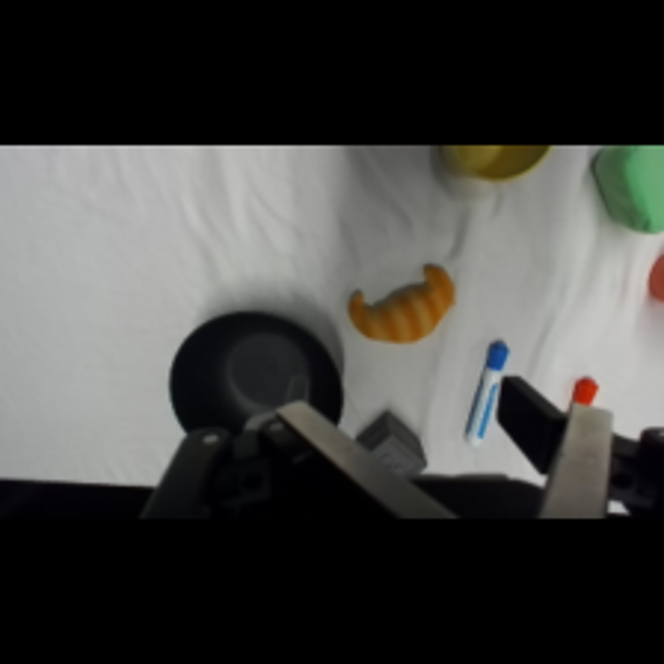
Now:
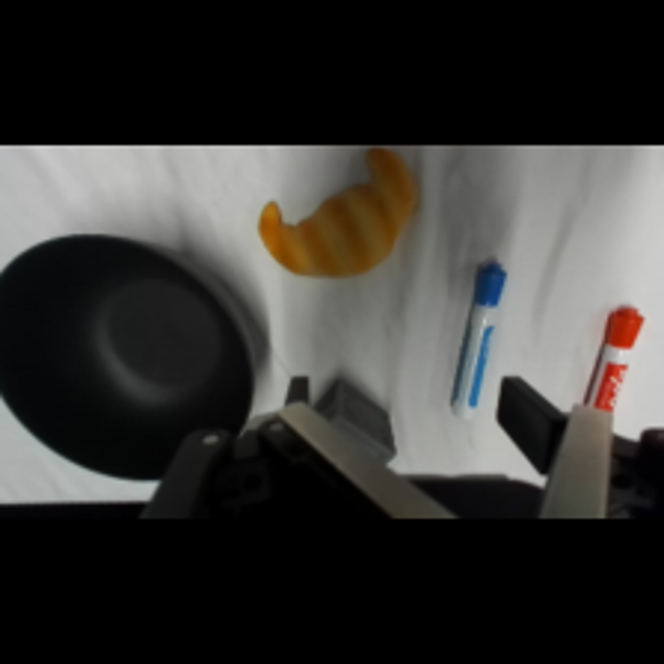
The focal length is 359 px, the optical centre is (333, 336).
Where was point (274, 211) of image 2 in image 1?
[358, 296]
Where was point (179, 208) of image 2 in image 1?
[295, 289]
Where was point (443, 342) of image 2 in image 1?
[462, 391]
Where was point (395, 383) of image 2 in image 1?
[426, 417]
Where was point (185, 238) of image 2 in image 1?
[296, 310]
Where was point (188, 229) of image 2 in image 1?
[299, 304]
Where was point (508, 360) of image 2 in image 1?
hidden
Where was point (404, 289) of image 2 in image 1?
[439, 353]
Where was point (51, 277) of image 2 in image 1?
[214, 330]
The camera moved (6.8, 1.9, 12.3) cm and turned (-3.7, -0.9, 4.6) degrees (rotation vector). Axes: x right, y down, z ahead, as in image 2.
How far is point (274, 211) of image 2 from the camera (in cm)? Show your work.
Match in image 1: (358, 296)
Lens distortion: small
Corrected for the turn = (358, 296) rotated by (3.7, 0.9, -4.6) degrees = (360, 270)
Parallax in x = 360 − 274 = 86 px
Pixels from centre = 360 − 333 = 27 px
Depth = (focal length × move right − pixels from centre × move ahead) / parallax = (359 × 6.8 − 27 × 12.3) / 86 = (2441.2 − 332.1) / 86 = 2109.1 / 86 = 24.5 cm
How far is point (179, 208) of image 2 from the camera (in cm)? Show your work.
Match in image 1: (295, 289)
Lens distortion: small
Corrected for the turn = (295, 289) rotated by (3.7, 0.9, -4.6) degrees = (296, 268)
Parallax in x = 296 − 179 = 117 px
Pixels from centre = 296 − 333 = -37 px
Depth = (focal length × move right − pixels from centre × move ahead) / parallax = (359 × 6.8 − (-37) × 12.3) / 117 = (2441.2 − (-455.1)) / 117 = 2896.3 / 117 = 24.8 cm
